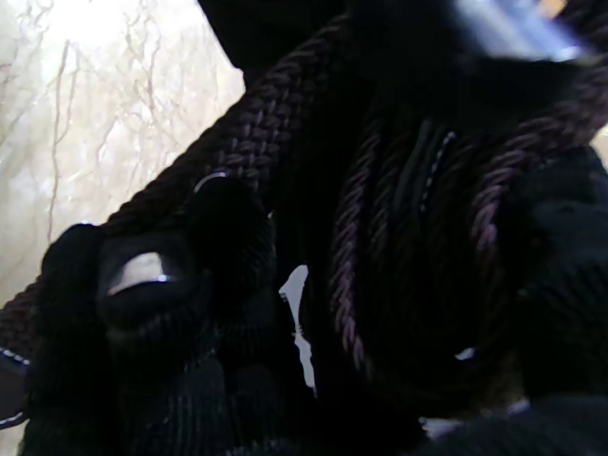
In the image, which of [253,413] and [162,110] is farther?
[162,110]

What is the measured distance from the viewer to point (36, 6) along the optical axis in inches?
8.98

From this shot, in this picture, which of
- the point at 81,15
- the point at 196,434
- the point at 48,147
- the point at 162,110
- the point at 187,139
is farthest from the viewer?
the point at 187,139

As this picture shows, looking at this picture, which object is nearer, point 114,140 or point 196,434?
point 196,434

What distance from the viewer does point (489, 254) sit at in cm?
8.2

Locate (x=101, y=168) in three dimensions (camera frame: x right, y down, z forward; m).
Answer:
(-0.136, -0.040, 0.268)

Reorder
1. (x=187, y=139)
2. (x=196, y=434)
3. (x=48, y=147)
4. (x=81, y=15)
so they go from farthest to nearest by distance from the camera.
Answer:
(x=187, y=139), (x=81, y=15), (x=48, y=147), (x=196, y=434)

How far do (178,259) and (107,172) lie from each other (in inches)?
8.98

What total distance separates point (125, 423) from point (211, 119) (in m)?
0.444

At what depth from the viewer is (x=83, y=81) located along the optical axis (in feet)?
0.854

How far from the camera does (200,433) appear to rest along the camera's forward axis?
70 mm

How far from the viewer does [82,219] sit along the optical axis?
0.243m

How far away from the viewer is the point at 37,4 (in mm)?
228

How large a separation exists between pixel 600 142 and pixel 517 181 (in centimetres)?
53.8

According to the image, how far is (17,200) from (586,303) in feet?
0.754

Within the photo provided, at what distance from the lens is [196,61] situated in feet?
1.488

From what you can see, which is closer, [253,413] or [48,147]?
[253,413]

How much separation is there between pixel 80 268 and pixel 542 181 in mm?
94

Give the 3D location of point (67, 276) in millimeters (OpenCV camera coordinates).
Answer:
(-50, 10, 82)

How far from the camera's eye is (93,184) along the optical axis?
257 millimetres

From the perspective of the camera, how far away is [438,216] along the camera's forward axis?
3.45 inches

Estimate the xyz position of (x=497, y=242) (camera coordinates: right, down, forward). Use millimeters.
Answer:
(36, 3, 83)

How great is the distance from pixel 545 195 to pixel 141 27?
361 mm
